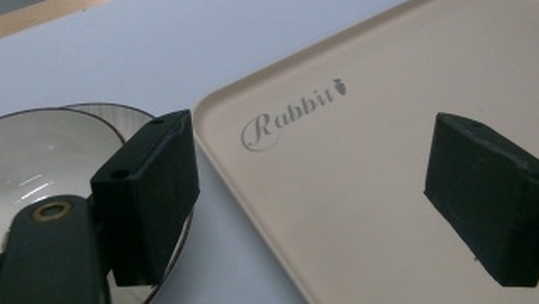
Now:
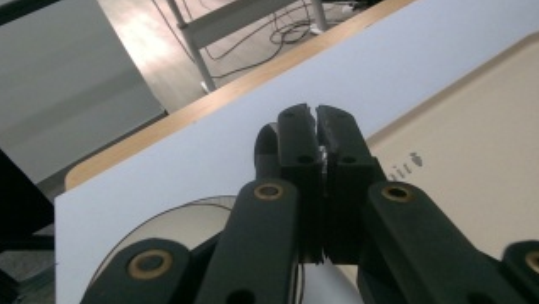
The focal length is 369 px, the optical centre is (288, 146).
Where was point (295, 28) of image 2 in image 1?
out of view
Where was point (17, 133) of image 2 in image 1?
out of view
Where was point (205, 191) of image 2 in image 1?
[88, 95]
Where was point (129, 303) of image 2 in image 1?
on the gripper
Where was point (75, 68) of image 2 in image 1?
out of view
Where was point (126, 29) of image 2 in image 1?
out of view
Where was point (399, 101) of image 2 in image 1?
[329, 19]
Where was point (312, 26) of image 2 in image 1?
out of view
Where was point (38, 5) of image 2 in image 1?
out of view
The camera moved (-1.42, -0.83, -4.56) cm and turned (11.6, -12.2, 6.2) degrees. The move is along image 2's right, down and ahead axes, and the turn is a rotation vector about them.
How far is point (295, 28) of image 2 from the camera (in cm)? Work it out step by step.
Match in image 1: out of view, so can't triangulate
Depth ≈ 253.1 cm
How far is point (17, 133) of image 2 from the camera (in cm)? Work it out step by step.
Match in image 1: out of view, so can't triangulate
Depth ≈ 156.5 cm
